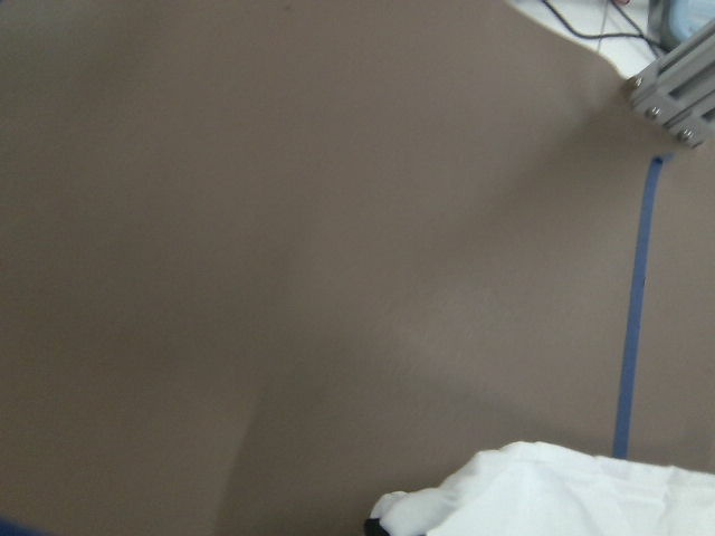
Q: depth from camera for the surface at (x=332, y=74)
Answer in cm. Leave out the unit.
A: 30.5
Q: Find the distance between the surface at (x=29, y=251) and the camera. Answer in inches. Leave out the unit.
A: 8.6
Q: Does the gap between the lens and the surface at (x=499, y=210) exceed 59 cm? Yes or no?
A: No
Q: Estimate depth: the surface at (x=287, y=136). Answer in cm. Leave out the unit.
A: 28.0
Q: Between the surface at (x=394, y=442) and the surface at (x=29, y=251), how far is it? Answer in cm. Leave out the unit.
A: 18.1
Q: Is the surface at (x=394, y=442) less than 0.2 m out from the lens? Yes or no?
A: No
